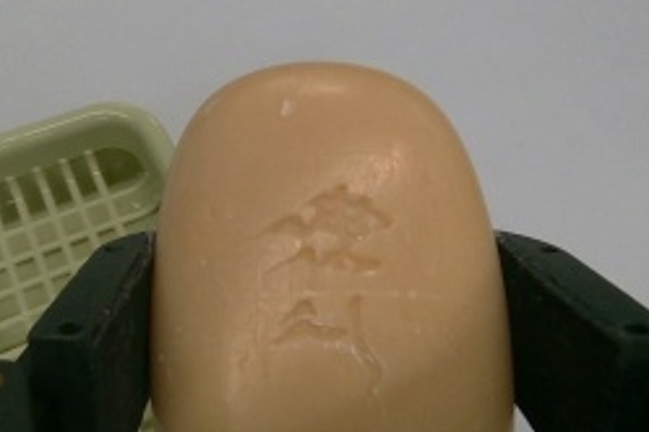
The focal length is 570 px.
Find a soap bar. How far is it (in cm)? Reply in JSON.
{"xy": [334, 365], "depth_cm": 7.2}
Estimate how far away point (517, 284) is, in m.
0.085
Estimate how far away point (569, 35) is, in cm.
26.4
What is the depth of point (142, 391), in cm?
8.3
